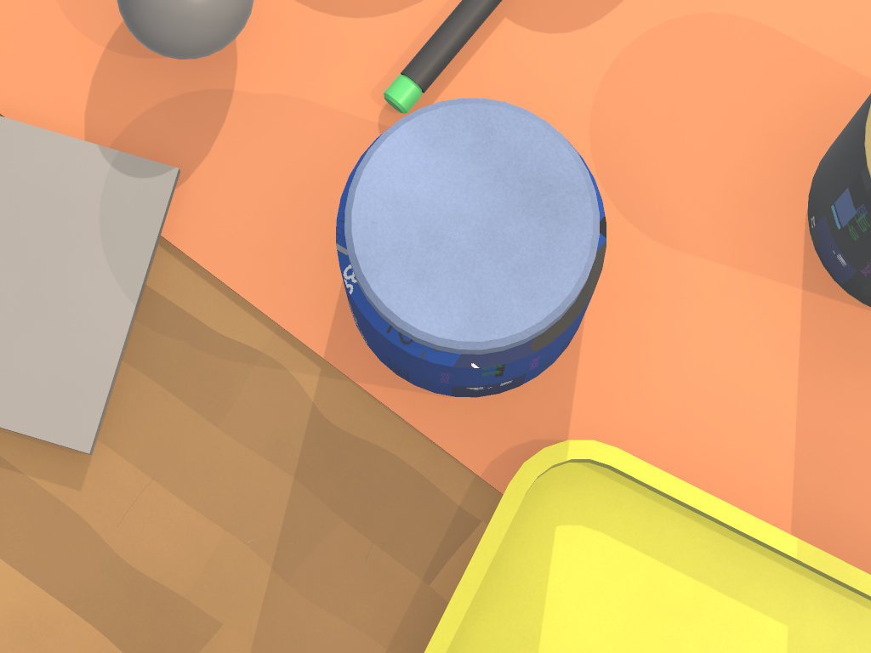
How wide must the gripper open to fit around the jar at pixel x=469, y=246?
That'd be about 7.5 cm.
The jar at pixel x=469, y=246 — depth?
It's roughly 72.9 cm from the lens.
